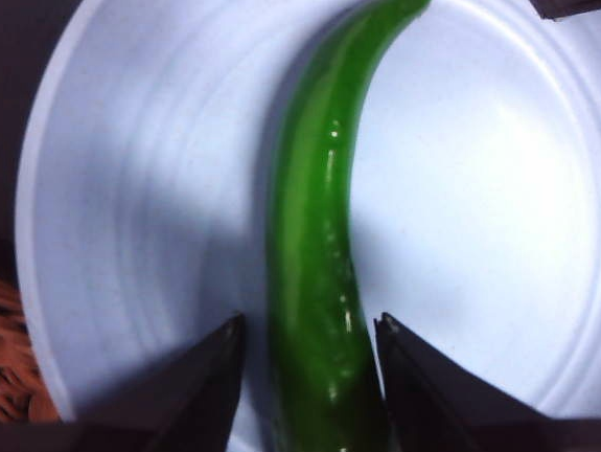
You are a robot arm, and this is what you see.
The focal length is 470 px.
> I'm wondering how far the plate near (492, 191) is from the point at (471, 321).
I'd say 1.8 in.
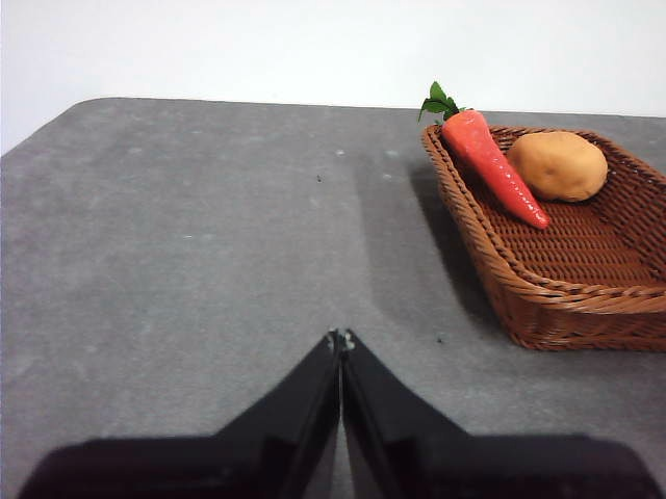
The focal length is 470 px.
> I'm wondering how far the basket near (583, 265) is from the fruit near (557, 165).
I'd say 4.2 in.
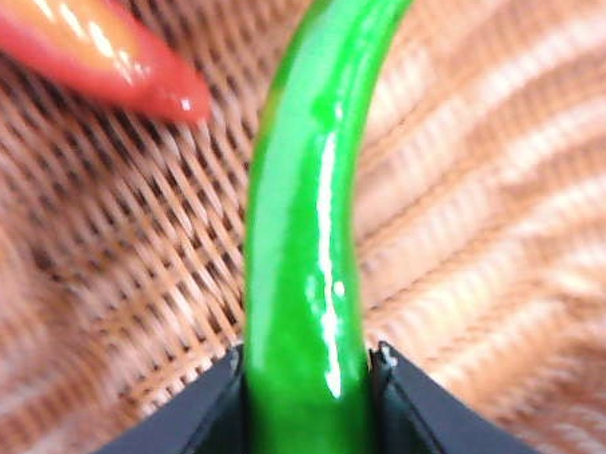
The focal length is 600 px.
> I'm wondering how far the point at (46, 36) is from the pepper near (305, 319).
I'd say 4.0 in.
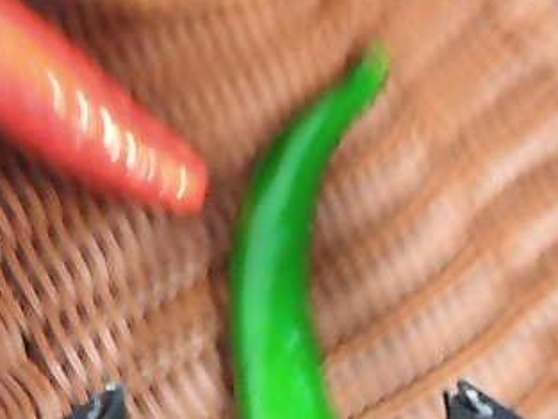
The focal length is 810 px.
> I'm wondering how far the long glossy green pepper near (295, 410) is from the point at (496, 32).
I'd say 4.3 in.
